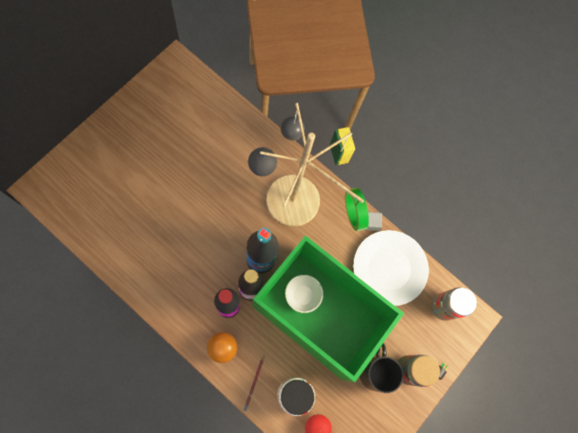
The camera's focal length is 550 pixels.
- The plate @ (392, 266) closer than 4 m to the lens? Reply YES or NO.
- YES.
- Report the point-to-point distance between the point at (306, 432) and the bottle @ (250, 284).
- ~0.4 m.
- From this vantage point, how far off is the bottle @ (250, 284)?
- ~1.3 m.
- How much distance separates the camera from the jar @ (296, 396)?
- ~1.3 m.
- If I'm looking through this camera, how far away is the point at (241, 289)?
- ~1.3 m.
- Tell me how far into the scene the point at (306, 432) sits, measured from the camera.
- ~1.3 m.
